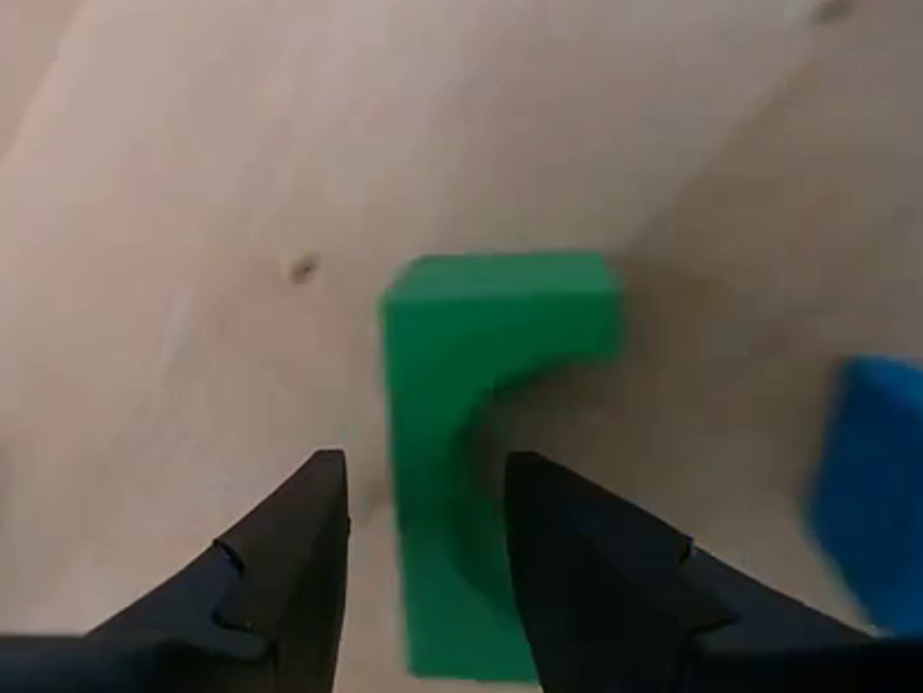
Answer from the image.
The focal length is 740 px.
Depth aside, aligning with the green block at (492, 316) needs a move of 0.8 cm to the right and 2.9 cm up.
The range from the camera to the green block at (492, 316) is 9.5 cm.
